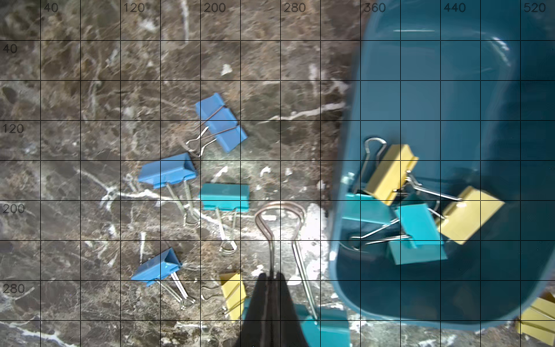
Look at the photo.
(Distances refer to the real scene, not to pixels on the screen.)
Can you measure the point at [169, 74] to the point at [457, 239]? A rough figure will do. 32 centimeters
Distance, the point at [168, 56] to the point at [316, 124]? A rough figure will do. 16 centimeters
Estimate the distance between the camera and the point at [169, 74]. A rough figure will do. 19 centimeters
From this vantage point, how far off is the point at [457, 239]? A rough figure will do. 19 centimeters
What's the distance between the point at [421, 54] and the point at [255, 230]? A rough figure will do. 23 centimeters
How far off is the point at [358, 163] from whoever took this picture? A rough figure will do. 20 centimeters
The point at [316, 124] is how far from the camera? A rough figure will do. 20 centimeters
